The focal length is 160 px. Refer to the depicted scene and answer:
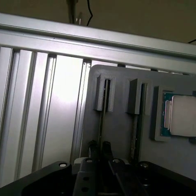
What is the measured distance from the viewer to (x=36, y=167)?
0.170 meters

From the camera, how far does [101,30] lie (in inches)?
7.20

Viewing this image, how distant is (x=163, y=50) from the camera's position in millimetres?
194

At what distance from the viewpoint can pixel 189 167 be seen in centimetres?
18.4

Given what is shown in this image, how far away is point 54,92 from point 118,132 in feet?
0.272

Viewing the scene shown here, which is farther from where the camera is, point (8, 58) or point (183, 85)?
point (183, 85)

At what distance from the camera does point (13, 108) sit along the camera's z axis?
166 mm

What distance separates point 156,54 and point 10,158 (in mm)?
205

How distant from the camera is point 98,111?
0.572 feet

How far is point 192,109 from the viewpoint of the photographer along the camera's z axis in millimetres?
174

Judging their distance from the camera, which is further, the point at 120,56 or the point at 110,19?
the point at 110,19

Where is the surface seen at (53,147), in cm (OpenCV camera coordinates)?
(-4.8, 5.4, 17.1)

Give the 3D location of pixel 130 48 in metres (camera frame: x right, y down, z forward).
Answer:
(0.037, -0.058, 0.190)

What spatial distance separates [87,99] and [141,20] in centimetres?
108.5

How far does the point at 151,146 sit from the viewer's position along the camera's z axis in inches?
7.04

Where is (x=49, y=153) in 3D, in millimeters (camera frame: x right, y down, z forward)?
(-53, 61, 170)

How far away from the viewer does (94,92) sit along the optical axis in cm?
17.1

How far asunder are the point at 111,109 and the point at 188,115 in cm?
8.5

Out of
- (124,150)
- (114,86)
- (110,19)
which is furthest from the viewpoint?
(110,19)

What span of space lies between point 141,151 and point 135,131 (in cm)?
2.9

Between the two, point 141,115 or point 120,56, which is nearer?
point 141,115

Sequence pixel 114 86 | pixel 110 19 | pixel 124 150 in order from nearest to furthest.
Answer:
1. pixel 114 86
2. pixel 124 150
3. pixel 110 19
